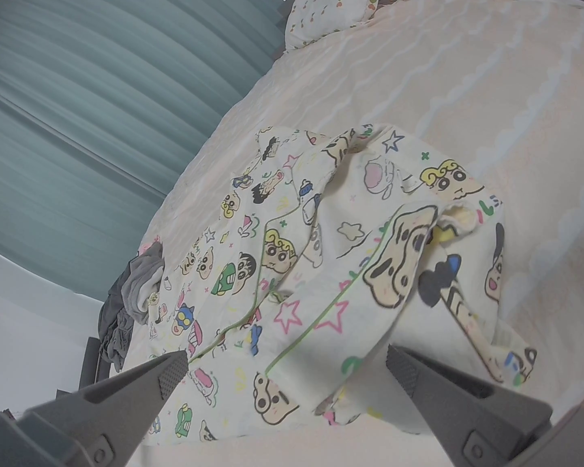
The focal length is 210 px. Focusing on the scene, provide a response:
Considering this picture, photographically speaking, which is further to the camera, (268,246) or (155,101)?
(155,101)

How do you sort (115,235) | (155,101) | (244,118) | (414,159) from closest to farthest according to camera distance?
(414,159)
(244,118)
(155,101)
(115,235)

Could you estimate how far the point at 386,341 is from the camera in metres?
0.096

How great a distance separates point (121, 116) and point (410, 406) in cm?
183.7

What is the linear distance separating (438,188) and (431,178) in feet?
0.041

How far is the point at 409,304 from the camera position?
9.5 centimetres

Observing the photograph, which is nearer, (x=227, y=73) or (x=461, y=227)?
(x=461, y=227)

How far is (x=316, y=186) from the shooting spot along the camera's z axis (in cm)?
20.9

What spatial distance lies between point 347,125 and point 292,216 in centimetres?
14.8

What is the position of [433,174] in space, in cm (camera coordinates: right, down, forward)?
(10.8, -4.6, 14.2)

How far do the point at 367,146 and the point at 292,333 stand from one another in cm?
19.2

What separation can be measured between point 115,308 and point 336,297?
2.944 ft

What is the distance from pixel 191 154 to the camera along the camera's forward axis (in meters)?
1.443

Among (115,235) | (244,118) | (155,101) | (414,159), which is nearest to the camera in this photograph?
(414,159)

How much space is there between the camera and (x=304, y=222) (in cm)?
21.2

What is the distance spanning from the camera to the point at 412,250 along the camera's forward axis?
98 mm

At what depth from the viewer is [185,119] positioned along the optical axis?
1286 mm

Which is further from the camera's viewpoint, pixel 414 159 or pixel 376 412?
pixel 414 159

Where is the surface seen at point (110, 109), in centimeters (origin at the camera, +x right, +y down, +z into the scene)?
(-122.9, -88.3, 102.7)

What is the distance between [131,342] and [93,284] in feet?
6.506

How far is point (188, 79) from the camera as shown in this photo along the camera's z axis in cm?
113.9

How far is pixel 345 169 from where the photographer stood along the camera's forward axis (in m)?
0.207

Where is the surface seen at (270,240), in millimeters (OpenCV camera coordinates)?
(-22, 7, 218)
